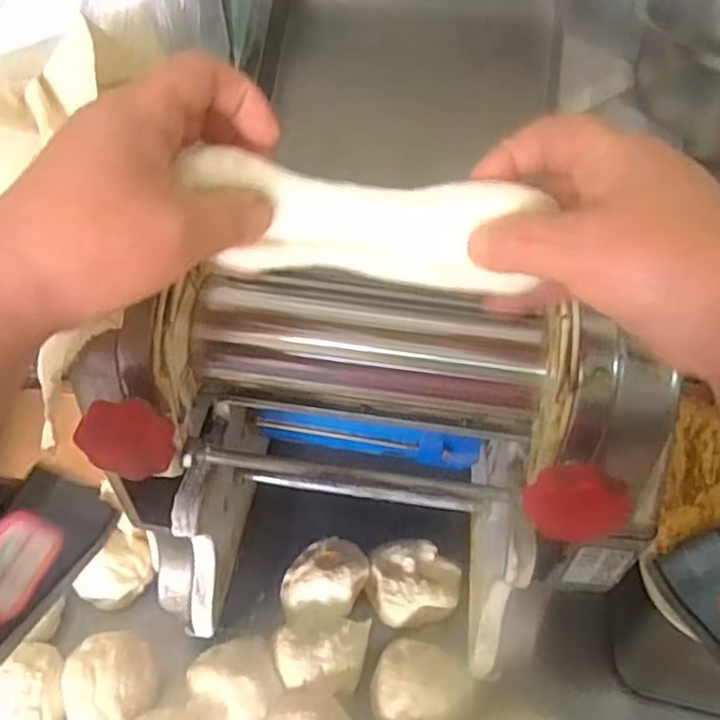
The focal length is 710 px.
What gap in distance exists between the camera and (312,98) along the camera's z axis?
1.525 ft

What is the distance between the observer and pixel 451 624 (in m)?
0.597

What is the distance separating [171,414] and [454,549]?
0.357 m

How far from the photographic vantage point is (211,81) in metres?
0.264

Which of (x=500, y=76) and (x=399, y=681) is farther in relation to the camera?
(x=399, y=681)

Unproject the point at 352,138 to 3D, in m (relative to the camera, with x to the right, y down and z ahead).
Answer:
(-0.005, -0.141, 0.454)

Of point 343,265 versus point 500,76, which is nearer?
point 343,265

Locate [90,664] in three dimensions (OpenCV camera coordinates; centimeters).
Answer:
(-19.7, 22.3, 52.2)

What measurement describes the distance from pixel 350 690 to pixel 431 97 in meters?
0.438

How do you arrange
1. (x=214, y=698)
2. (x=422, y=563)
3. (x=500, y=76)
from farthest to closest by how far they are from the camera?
1. (x=422, y=563)
2. (x=214, y=698)
3. (x=500, y=76)

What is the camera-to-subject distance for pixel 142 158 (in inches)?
9.37

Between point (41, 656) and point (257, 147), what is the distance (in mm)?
431

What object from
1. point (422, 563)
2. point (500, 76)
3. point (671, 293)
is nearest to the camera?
point (671, 293)

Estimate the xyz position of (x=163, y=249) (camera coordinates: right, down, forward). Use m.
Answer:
(-0.066, -0.037, 0.241)

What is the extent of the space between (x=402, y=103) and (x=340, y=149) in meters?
0.054

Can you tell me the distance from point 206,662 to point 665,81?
580 millimetres

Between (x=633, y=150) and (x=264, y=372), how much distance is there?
0.235 metres

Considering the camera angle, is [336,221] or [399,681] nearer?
[336,221]

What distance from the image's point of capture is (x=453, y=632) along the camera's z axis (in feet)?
1.949

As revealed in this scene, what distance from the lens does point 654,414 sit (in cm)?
32.1

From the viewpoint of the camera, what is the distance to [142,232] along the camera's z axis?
234 millimetres

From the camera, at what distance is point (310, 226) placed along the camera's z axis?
0.292 metres

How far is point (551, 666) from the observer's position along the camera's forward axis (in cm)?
59.5
